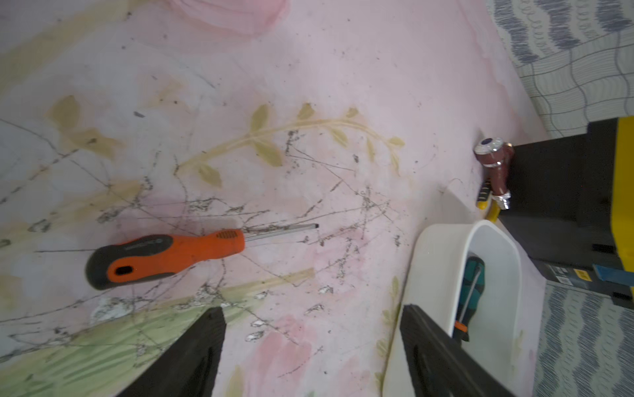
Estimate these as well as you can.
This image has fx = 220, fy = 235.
From the camera, how far is the box near (442, 247)? Around 24.7cm.
Which is further into the scene, the desktop near (343, 69) or the orange screwdriver near (171, 252)? The desktop.
Is it the spot at pixel (188, 227) or the spot at pixel (450, 191) that's farther from the camera? The spot at pixel (450, 191).
Checking: how far is the spot at pixel (559, 295) from my camera right now? Around 59.4cm.
So how far away from us is the spot at pixel (71, 96) in this picture? Around 12.9cm.
I need the actual distance from the desktop near (343, 69) to the spot at pixel (450, 191), not the on-screen one. Around 23.7cm.
Is the spot at pixel (56, 89) in excess of 30cm from the lens? No.
